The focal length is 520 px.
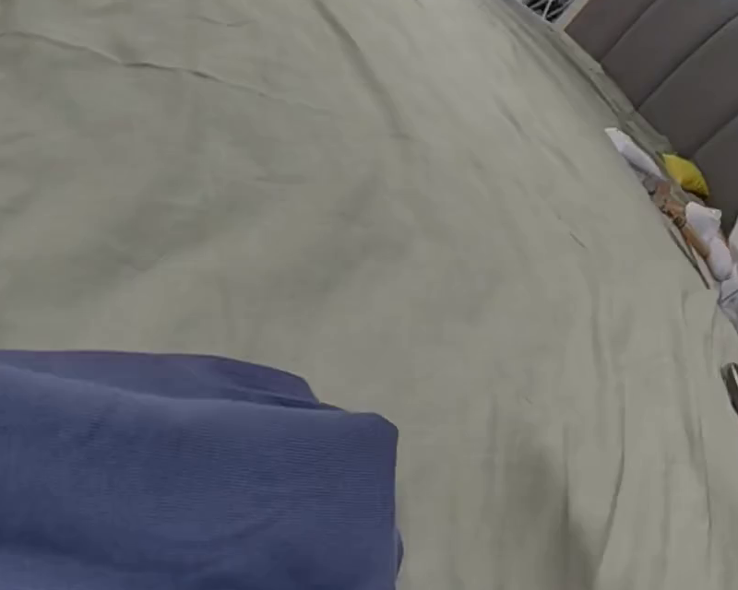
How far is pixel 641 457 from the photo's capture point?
255 mm

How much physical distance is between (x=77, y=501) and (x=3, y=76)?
0.18 metres

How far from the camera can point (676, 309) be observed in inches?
16.92

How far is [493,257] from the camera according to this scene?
28.3cm

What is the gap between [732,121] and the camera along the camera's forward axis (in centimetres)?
75.7

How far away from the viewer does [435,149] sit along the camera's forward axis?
0.32 m

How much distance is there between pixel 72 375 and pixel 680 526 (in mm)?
303

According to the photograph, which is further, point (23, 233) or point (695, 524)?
point (695, 524)

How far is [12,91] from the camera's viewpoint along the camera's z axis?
173 millimetres

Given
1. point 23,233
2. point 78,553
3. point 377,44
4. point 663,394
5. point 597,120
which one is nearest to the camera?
point 78,553

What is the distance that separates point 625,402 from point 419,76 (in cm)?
28.0

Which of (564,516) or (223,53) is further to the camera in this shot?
(223,53)

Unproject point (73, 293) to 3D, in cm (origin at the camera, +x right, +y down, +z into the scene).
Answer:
(-8.8, -0.3, 14.1)

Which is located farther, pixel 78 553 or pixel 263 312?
pixel 263 312

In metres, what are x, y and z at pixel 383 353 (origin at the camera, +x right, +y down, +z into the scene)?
(0.005, 0.022, 0.194)

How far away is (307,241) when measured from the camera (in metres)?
0.21

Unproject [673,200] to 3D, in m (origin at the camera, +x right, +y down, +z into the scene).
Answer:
(0.422, -0.145, 0.651)

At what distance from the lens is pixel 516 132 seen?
17.21 inches

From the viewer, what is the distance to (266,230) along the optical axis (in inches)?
7.85

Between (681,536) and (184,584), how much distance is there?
26.7 cm

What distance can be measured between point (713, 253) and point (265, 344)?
0.69m

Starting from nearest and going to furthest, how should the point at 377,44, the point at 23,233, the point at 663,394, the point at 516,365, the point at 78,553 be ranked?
the point at 78,553, the point at 23,233, the point at 516,365, the point at 663,394, the point at 377,44

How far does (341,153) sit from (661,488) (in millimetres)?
251
